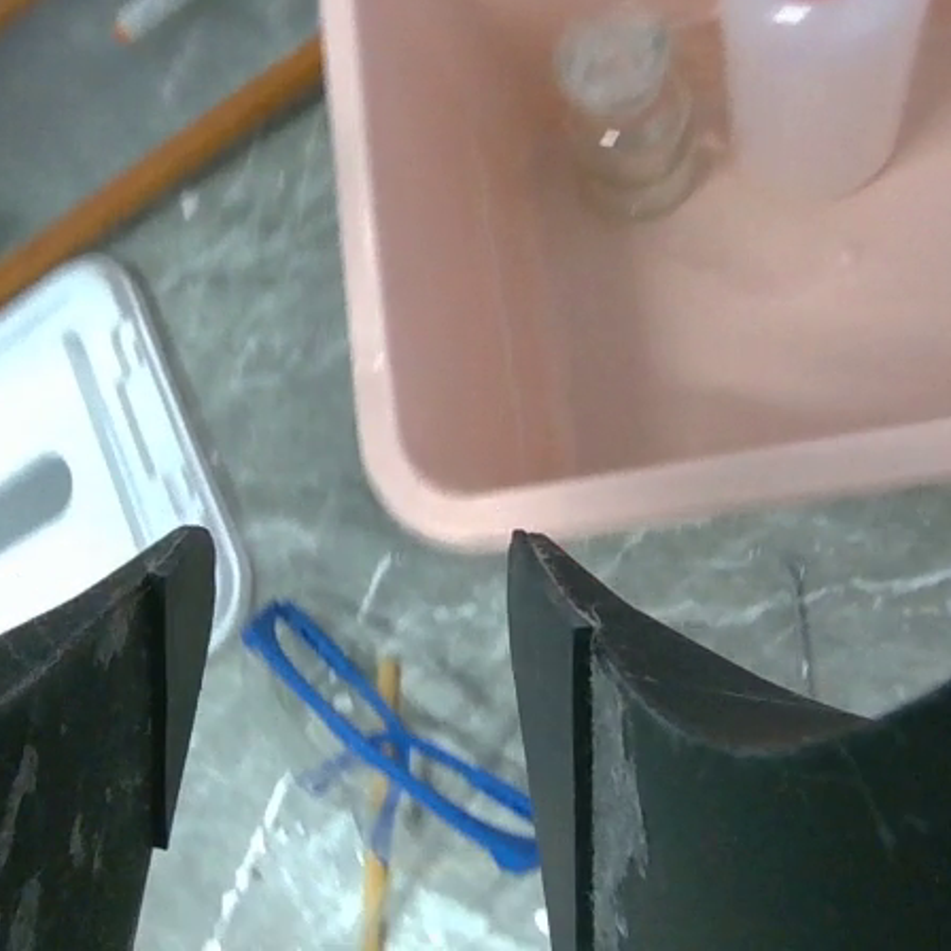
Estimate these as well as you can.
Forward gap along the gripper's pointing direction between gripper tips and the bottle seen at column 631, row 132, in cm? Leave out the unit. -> 20.6
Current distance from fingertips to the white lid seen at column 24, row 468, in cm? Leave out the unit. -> 35.3
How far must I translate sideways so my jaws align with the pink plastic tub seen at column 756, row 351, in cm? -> 14.2 right
